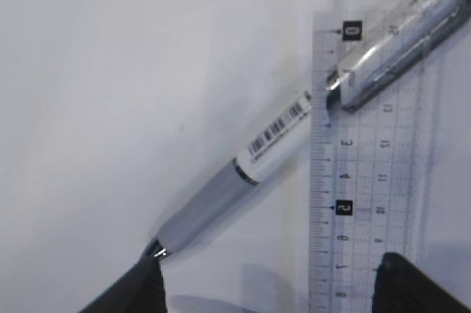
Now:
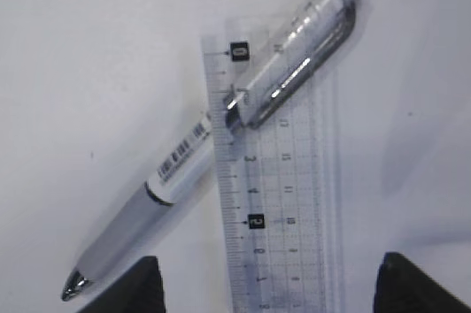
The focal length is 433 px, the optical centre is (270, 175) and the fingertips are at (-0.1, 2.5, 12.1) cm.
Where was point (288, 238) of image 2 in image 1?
[374, 228]
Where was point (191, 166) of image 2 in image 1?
[284, 146]
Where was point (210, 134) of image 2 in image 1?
[308, 115]
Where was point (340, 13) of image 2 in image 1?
out of view
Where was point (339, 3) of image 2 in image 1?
out of view
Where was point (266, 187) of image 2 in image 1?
[358, 174]
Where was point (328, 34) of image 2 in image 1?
[447, 17]
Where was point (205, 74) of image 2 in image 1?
[312, 52]
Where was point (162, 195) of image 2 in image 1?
[251, 173]
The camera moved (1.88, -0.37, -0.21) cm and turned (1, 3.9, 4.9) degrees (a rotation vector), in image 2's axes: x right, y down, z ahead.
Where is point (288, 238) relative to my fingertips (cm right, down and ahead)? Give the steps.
Same point in image 1: (374, 228)
Lens distortion: small
With the camera's turn undone = (374, 228) rotated by (-1, -3.9, -4.9) degrees = (348, 227)
Shift in x = 348 - 288 = 60 px
Pixels from centre = 348 - 270 = 78 px
Depth = (focal length × move right - pixels from centre × move ahead) / shift = (433 × 1.88 - 78 × (-0.21)) / 60 = (814.04 - (-16.38)) / 60 = 830.42 / 60 = 13.8 cm
Right of the camera = (x - centre x) × depth / focal length = (288 - 270) × 13.8 / 433 = 0.6 cm
Down from the camera = (y - centre y) × depth / focal length = (238 - 175) × 13.8 / 433 = 2.0 cm
From the fingertips = (right, down, depth) - fingertips = (0.6, 2.0, 13.8) - (-0.1, 2.5, 12.1) = (0.7, -0.5, 1.7) cm
Between the fingers? no
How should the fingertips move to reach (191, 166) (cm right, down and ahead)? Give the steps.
Same point in image 1: (284, 146)
Lens distortion: small
With the camera's turn undone = (284, 146) rotated by (-1, -3.9, -4.9) degrees = (252, 154)
Shift in x = 252 - 191 = 61 px
Pixels from centre = 252 - 270 = -18 px
Depth = (focal length × move right - pixels from centre × move ahead) / shift = (433 × 1.88 - (-18) × (-0.21)) / 61 = (814.04 - 3.78) / 61 = 810.26 / 61 = 13.3 cm
Right of the camera = (x - centre x) × depth / focal length = (191 - 270) × 13.3 / 433 = -2.4 cm
Down from the camera = (y - centre y) × depth / focal length = (166 - 175) × 13.3 / 433 = -0.3 cm
From the fingertips = (right, down, depth) - fingertips = (-2.4, -0.3, 13.3) - (-0.1, 2.5, 12.1) = (-2.3, -2.8, 1.2) cm
Between the fingers? no
